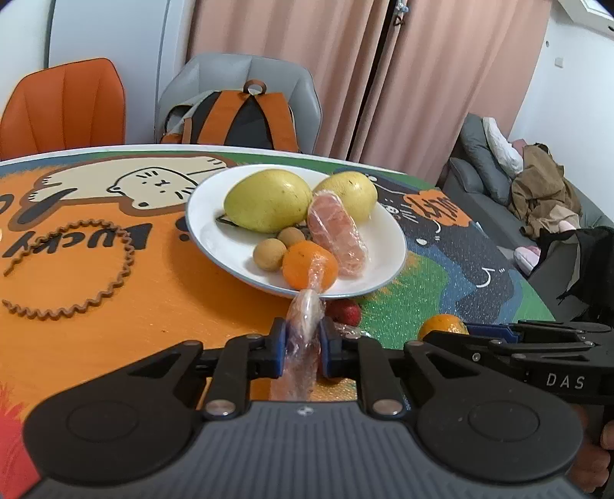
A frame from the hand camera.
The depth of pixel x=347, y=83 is 1.34 meters.
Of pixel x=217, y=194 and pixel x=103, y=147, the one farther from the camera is pixel x=103, y=147.
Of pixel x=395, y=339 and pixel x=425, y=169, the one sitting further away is pixel x=425, y=169.
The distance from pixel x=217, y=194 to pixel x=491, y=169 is 2.07 meters.
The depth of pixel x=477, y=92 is 1.52 meters.
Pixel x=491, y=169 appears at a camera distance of 1.66 meters.
